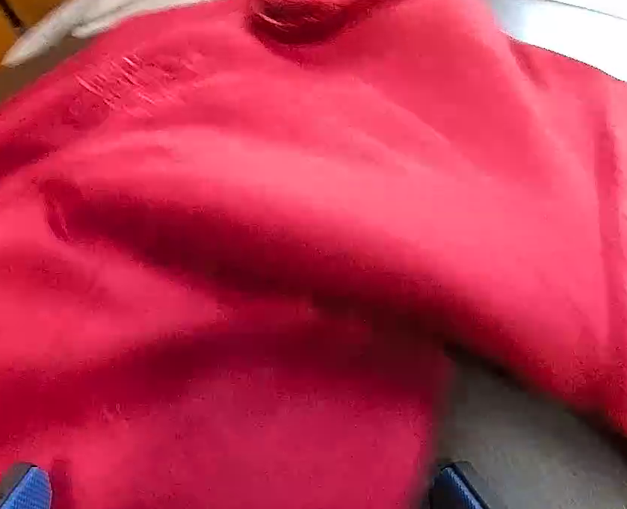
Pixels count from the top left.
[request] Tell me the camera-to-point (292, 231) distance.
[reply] 11.8 cm
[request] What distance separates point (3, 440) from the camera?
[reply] 10.8 cm
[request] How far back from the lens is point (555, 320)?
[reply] 11.5 cm
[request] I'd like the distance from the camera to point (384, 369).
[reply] 12.6 cm
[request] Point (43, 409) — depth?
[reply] 11.1 cm
